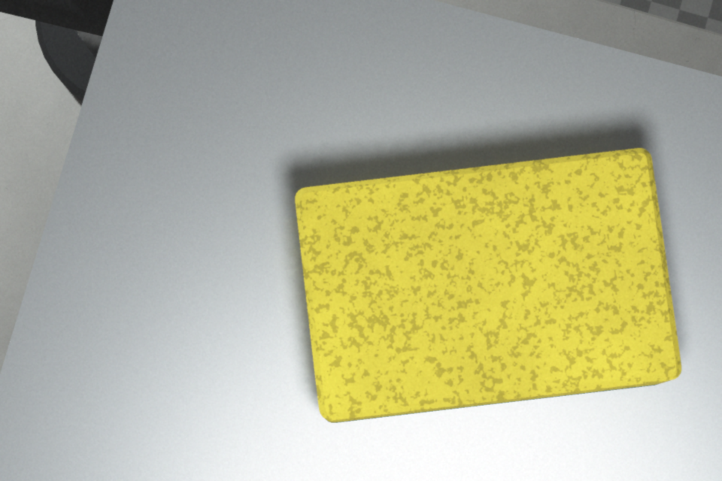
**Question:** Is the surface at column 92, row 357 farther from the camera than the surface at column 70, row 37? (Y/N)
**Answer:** N

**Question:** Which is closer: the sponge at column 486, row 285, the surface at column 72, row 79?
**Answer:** sponge at column 486, row 285

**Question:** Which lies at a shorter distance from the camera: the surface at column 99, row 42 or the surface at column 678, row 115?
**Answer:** surface at column 678, row 115

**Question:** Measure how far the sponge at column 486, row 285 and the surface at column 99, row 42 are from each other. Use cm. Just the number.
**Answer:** 52.5

